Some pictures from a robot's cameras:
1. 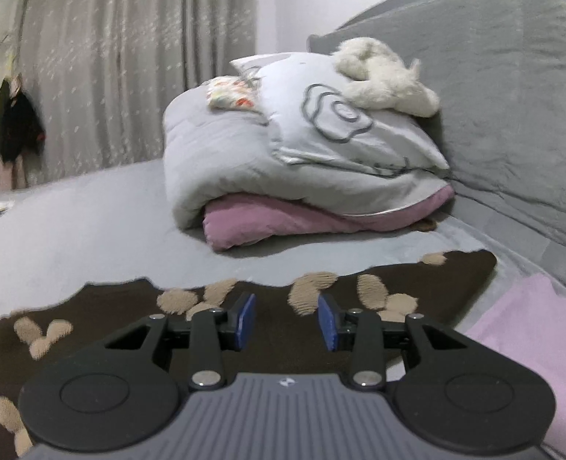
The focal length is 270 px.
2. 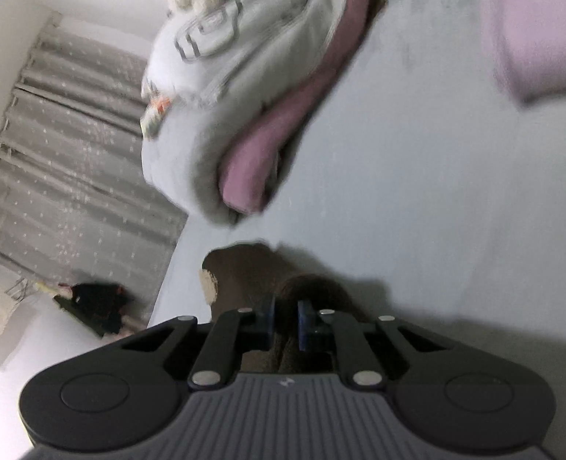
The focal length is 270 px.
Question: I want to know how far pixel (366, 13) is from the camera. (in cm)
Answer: 33 centimeters

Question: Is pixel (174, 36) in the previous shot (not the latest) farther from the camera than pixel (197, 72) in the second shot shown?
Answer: yes

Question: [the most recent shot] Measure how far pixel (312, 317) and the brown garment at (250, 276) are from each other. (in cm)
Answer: 9 centimeters

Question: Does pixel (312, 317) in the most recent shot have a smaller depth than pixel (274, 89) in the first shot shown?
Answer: yes

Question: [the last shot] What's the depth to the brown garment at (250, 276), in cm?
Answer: 19 centimeters

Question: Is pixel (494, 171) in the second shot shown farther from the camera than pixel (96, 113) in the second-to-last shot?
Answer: no

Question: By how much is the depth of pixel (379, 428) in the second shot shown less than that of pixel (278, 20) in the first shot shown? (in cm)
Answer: 184 centimeters

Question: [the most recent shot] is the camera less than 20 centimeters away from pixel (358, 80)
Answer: no

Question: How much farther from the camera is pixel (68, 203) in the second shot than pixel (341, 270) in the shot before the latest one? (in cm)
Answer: 155 centimeters

